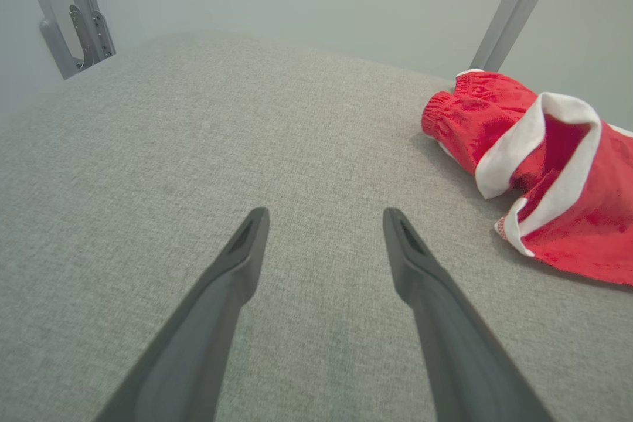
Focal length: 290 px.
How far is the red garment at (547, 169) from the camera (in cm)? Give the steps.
Actual size ≈ 9.0 cm
Edge pixels: (513, 246), (579, 100)
Size in the image = √((579 - 513)² + (246 - 100)²) = 160 px
Distance = focal length · actual size / size in the image = 290 · 9.0 / 160 = 16.3 cm
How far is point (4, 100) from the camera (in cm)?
51.8
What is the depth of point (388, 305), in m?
0.15
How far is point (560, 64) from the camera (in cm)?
58.1
